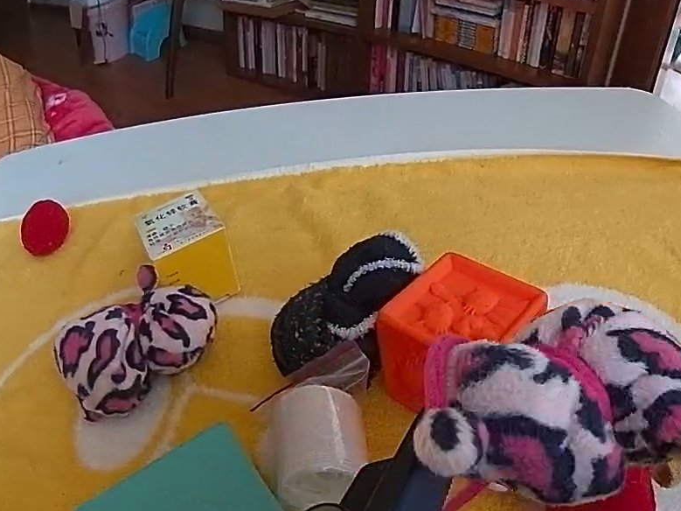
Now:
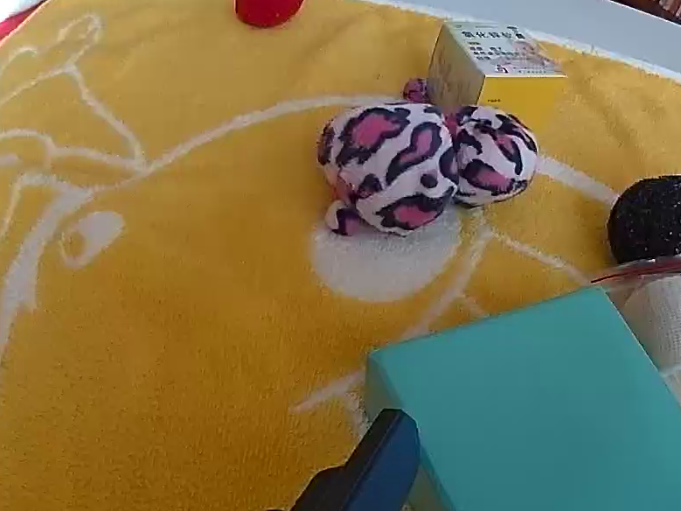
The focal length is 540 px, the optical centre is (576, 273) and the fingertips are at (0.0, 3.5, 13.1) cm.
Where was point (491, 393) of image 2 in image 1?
out of view
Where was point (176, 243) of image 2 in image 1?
[1, 456]
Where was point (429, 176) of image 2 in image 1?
[116, 374]
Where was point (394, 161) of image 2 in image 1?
[90, 370]
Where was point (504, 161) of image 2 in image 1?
[171, 341]
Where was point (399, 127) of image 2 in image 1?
[87, 341]
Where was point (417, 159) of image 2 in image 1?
[104, 364]
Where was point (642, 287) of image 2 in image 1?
[283, 405]
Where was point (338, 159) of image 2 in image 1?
[64, 373]
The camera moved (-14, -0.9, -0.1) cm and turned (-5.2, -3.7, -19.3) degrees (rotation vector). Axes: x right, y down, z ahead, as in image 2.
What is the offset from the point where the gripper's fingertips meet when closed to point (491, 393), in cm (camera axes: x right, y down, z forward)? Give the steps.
Same point in image 1: out of view, so can't triangulate
Estimated depth ≈ 14.0 cm
Right of the camera = (x − centre x) × depth / focal length = (491 − 576) × 14.0 / 540 = -2.2 cm
Down from the camera = (y − centre y) × depth / focal length = (393 − 273) × 14.0 / 540 = 3.1 cm
Offset = (right, down, depth) − fingertips = (-2.2, 3.1, 14.0) − (0.0, 3.5, 13.1) = (-2.2, -0.4, 0.9) cm
Between the fingers? maybe
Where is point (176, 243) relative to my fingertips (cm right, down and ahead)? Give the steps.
Same point in image 1: (1, 456)
Lens distortion: too large to triangulate
Estimated depth ≈ 15.6 cm
Right of the camera ≈ -14.5 cm
Down from the camera ≈ -1.1 cm
Offset = (right, down, depth) − fingertips = (-14.5, -1.1, 15.6) − (0.0, 3.5, 13.1) = (-14.5, -4.6, 2.5) cm
Between the fingers? no
